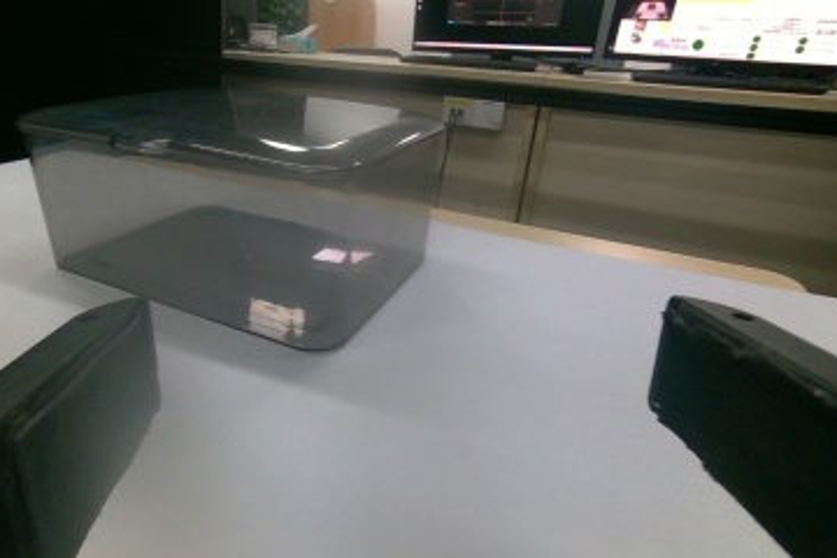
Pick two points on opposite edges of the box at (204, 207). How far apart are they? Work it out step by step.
Real size ≈ 24.8 cm
Endpoints: (39, 184), (423, 239)
Size in pixels = √((423 − 39)² + (239 − 184)²) = 388 px
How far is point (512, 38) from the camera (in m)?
1.650
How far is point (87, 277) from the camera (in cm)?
33.3
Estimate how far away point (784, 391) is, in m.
0.063
